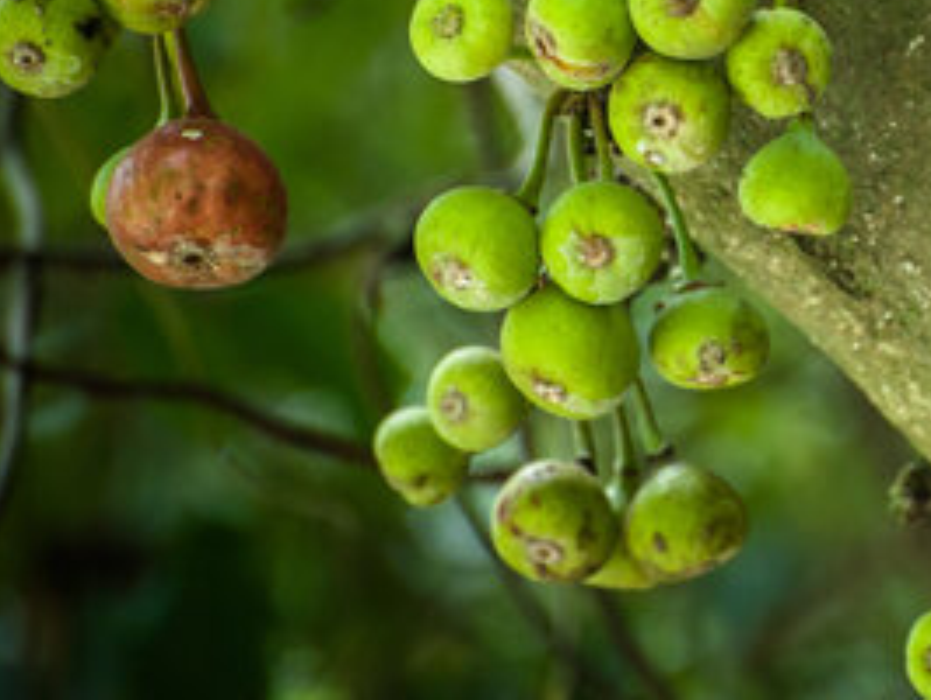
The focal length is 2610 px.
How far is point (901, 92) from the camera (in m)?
0.55
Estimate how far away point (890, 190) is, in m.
0.56
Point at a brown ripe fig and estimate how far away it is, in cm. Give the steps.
Pixel: (197, 204)
Opposite edges: (110, 190), (285, 218)
Size in pixels = √((285 − 110)² + (218 − 190)²) = 177 px
Actual size ≈ 3.7 cm
Depth = focal length × actual size / size in pixels = 2610 × 3.7 / 177 = 54.6 cm
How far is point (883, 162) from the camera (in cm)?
55.4
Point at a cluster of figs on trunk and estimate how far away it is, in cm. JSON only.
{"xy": [635, 96], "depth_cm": 50.6}
